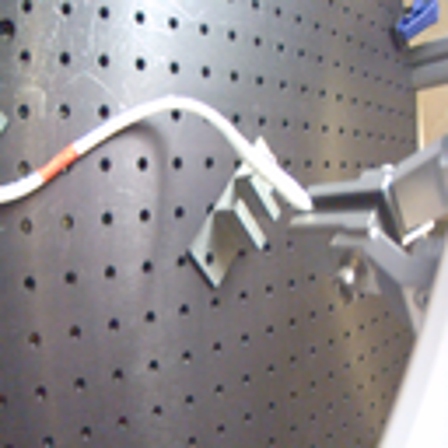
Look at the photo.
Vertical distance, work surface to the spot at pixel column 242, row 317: 0.000 m
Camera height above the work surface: 0.217 m
